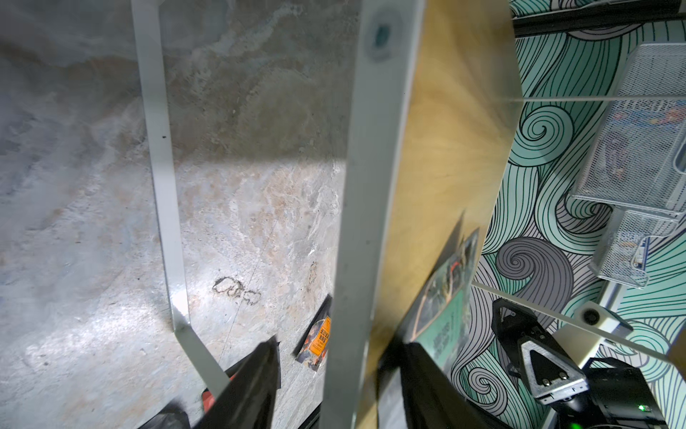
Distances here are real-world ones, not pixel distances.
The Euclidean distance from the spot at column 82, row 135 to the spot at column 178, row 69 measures six centimetres.
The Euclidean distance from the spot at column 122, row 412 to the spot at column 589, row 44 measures ninety-five centimetres.
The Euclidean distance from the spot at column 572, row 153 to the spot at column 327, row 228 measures sixty-six centimetres.
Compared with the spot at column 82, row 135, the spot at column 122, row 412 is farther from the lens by five centimetres.
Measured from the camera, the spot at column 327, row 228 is thirty-one centimetres away.
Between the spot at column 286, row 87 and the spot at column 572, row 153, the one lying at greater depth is the spot at column 572, row 153.
